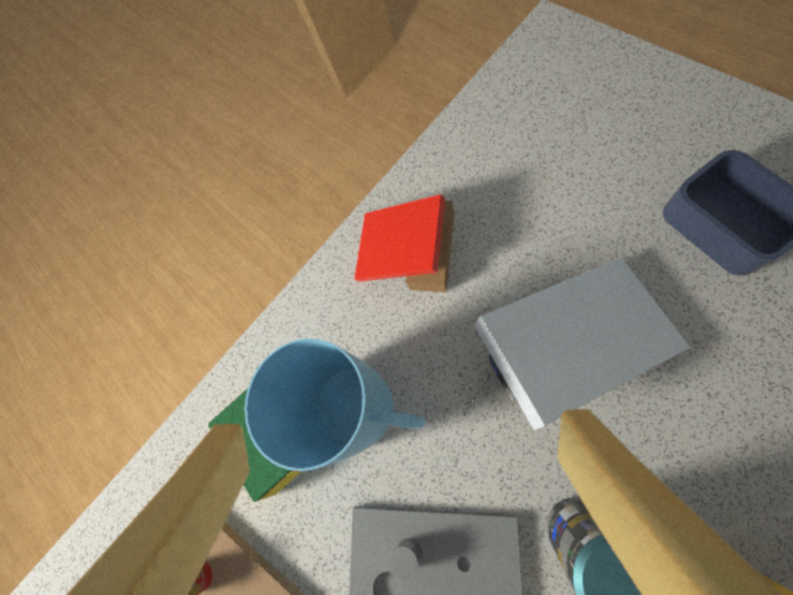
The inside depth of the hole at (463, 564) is 0.5 centimetres.
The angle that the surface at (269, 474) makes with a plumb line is 90 deg.
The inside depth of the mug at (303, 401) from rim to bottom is 12.3 centimetres.
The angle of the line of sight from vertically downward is 21 deg.
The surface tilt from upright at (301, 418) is 5 deg.
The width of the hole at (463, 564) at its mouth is 1.2 centimetres.
